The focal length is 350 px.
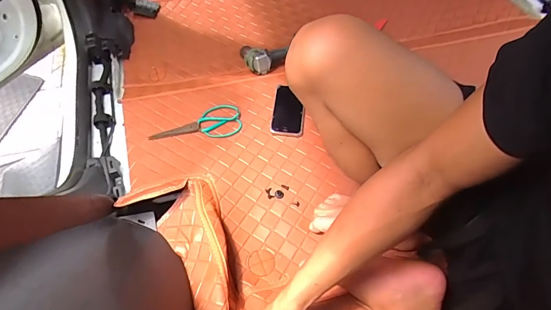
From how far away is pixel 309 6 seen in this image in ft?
3.996

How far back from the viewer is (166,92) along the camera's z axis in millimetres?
917

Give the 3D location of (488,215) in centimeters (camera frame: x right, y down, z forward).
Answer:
(28.0, 7.9, 47.4)

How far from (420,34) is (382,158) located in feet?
3.151

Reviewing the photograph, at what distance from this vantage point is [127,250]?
585mm

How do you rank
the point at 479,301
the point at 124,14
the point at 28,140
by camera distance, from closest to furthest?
the point at 479,301, the point at 124,14, the point at 28,140

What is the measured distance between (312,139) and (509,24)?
69.2 cm

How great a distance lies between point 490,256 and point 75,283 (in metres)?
0.527

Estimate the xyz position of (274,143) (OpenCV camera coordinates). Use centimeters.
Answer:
(-0.3, -2.8, 83.6)

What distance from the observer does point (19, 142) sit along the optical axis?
1.328 m

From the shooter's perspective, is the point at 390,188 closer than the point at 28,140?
Yes

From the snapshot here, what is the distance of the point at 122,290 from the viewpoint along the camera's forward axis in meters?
0.475

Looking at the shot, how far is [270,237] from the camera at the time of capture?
72.9 centimetres

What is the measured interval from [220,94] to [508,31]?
2.694 ft

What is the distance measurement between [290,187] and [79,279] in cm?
44.8

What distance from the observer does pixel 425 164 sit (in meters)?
0.401

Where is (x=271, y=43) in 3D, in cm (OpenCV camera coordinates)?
(-1.2, -35.5, 112.7)

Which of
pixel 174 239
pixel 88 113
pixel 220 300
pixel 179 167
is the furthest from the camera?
pixel 88 113

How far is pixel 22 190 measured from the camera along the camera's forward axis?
1.210 m

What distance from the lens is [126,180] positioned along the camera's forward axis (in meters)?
0.832

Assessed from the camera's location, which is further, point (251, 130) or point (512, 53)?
point (251, 130)

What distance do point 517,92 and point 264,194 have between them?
0.534m

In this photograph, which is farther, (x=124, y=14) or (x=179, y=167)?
(x=124, y=14)
